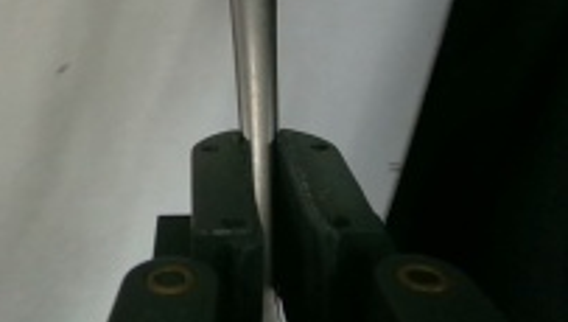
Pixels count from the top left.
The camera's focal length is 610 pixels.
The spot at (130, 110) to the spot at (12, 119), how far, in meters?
Approximately 0.033 meters.
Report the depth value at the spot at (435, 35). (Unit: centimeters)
Approximately 19.9 centimeters.
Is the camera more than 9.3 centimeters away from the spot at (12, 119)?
yes
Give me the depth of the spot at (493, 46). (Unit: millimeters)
257 millimeters, roughly.
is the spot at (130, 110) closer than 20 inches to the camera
yes
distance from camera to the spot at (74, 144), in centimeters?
Roughly 16.6 centimeters.
